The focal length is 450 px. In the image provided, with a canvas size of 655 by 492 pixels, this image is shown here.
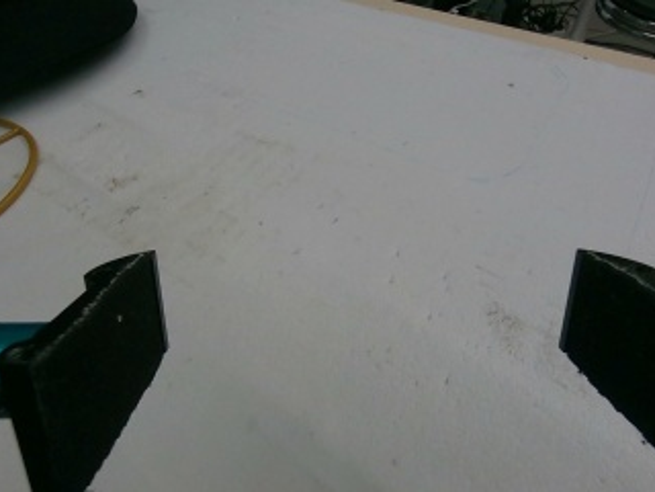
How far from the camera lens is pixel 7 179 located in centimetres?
29.7

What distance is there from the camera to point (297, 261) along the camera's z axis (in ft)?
0.80

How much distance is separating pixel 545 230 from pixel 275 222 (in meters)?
0.15

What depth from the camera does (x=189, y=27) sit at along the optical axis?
0.45 m

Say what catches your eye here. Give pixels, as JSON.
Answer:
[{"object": "hoop", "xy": [33, 162]}]

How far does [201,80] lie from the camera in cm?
37.7

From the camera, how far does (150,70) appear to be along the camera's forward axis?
0.39 metres

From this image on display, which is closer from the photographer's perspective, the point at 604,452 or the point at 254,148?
the point at 604,452

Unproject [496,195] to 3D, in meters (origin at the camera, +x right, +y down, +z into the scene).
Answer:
(0.103, -0.031, 0.276)

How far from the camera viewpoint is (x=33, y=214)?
27.4cm

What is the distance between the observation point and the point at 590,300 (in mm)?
86

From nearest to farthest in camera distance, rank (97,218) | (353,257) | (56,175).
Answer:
(353,257), (97,218), (56,175)

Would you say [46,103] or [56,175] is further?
[46,103]

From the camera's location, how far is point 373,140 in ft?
1.04

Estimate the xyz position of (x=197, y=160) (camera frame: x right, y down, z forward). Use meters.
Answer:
(-0.090, -0.059, 0.305)

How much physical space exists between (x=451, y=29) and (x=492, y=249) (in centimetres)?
28.0

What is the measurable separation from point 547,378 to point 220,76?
334mm

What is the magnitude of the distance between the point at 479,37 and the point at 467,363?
0.34 metres
